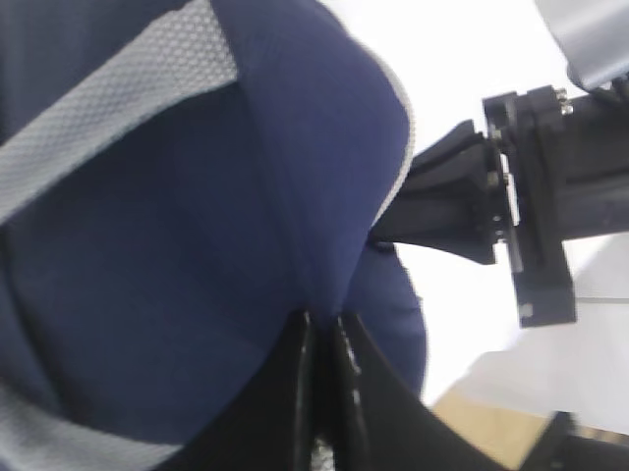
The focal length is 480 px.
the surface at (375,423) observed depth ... 72 millimetres.
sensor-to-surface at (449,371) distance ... 426 millimetres.
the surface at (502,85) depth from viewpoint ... 455 millimetres.
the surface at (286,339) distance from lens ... 100 millimetres.
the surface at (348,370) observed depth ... 88 millimetres.
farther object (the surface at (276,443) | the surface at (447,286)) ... The surface at (447,286).
